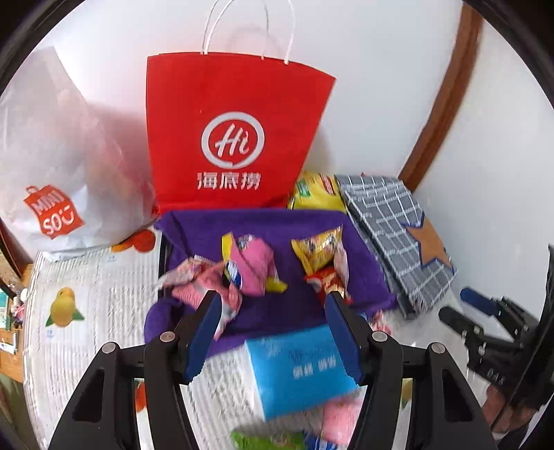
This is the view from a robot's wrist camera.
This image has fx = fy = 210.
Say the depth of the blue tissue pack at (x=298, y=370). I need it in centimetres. 18.0
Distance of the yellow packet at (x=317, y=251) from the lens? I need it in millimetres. 325
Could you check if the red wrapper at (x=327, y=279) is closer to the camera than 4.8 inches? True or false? false
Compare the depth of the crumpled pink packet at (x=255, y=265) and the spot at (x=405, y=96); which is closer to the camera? crumpled pink packet at (x=255, y=265)
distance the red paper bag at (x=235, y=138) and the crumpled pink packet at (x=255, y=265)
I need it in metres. 0.163
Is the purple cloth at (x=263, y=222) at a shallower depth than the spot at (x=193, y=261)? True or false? false
